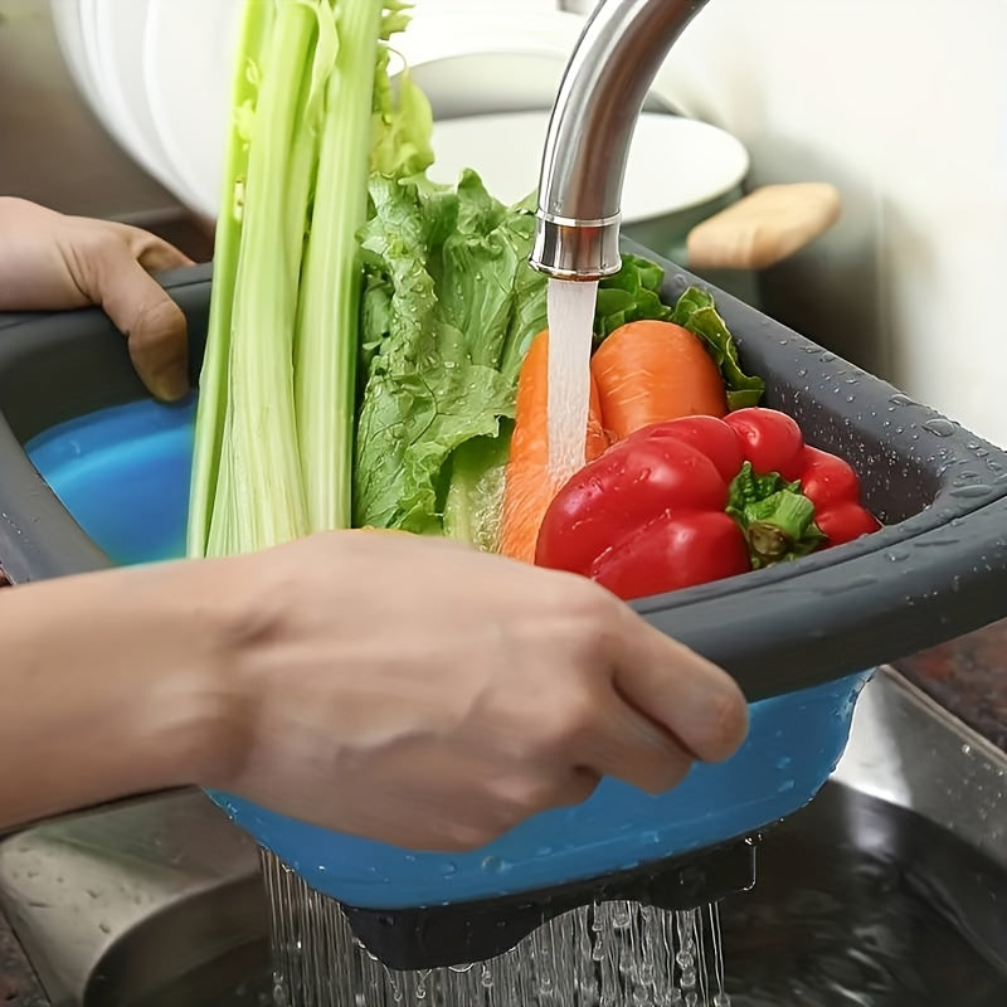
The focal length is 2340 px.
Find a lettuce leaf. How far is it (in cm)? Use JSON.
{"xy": [437, 340], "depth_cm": 75.6}
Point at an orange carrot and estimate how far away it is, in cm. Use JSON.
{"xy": [535, 453], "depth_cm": 70.6}
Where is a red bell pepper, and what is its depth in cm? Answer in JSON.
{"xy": [701, 504], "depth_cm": 63.2}
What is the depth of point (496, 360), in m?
0.764
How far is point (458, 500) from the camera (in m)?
0.720
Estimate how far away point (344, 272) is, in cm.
76.7
